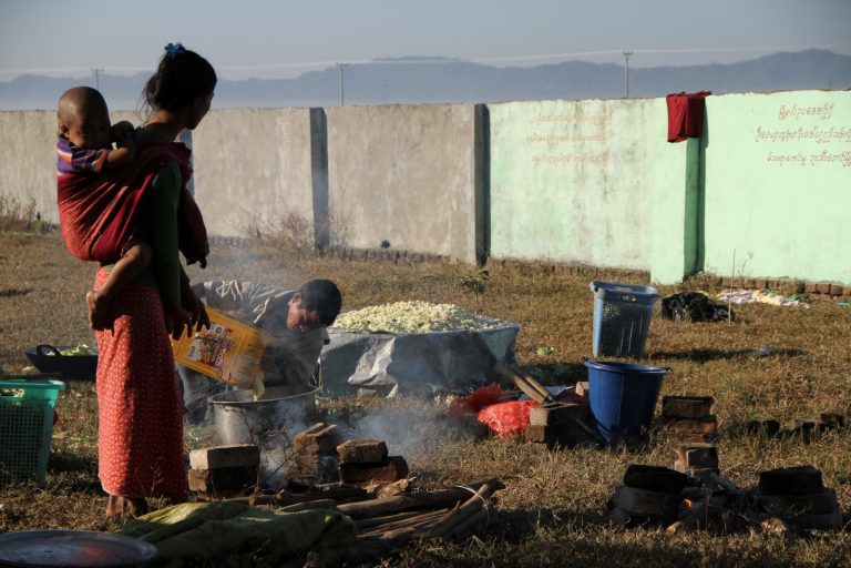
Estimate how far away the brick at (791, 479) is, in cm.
964.7
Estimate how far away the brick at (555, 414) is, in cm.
1245.8
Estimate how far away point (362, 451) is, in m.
10.600
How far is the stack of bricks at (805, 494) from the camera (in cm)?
956.3
